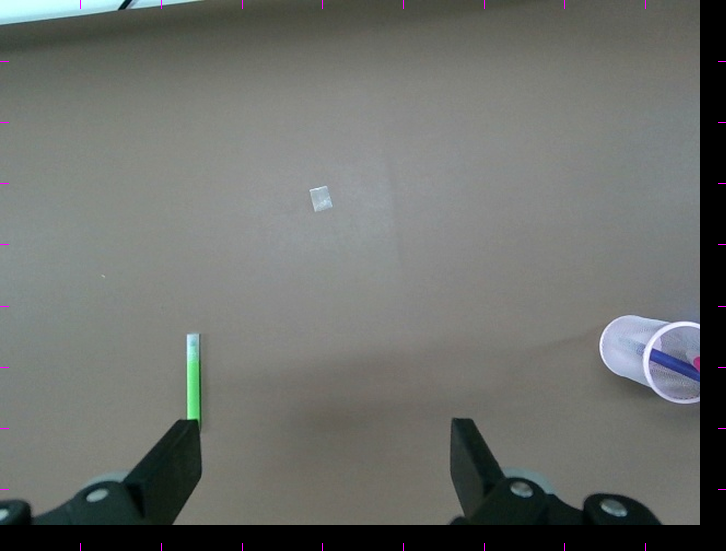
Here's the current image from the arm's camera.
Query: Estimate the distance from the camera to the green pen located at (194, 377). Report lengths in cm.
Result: The green pen located at (194, 377) sits about 55.4 centimetres away.
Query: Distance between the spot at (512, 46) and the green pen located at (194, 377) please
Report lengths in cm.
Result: I get 61.0 centimetres.
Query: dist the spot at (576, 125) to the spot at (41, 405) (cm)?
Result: My estimate is 80.6 centimetres.
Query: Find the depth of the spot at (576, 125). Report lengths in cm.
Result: 56.2 centimetres, roughly.
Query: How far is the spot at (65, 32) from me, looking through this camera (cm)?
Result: I'd estimate 56.4 centimetres.
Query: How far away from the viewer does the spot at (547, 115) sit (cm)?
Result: Depth: 56.2 centimetres.
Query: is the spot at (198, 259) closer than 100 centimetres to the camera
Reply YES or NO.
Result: YES.
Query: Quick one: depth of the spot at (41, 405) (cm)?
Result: It's about 56.0 centimetres away.
